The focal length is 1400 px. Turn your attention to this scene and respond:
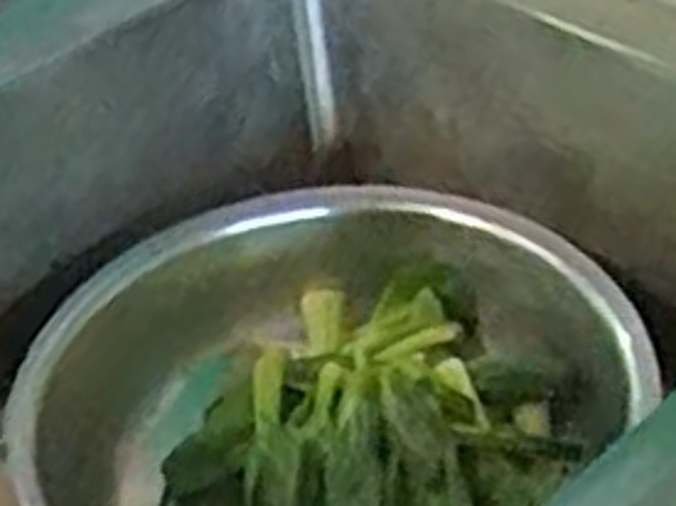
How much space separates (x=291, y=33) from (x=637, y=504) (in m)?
0.478

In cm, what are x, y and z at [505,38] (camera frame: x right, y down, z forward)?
(9.8, -12.6, 81.8)

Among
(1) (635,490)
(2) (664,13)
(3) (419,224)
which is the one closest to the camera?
(1) (635,490)

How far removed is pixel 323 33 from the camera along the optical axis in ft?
2.982

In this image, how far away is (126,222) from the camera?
0.908 metres

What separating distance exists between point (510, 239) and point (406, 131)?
121 mm

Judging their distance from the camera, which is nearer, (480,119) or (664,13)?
(664,13)

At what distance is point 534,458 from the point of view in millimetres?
789

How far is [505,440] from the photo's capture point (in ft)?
2.621

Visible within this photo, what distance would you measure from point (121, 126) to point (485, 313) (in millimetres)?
255

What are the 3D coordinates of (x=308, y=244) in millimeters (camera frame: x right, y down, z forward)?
(-19, -6, 889)

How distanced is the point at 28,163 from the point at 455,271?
268 mm

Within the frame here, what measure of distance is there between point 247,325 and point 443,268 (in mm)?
126

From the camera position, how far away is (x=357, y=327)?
34.83 inches

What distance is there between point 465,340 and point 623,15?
0.215m

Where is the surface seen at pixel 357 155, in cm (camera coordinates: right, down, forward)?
(1.3, -6.6, 95.1)

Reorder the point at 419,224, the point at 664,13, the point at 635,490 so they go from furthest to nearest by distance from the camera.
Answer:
the point at 419,224 → the point at 664,13 → the point at 635,490

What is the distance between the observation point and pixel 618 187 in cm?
82.7

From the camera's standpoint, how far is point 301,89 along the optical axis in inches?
36.76

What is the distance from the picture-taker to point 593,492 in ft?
1.735

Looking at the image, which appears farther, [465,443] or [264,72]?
[264,72]

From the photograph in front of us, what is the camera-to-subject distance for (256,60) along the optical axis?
0.907m
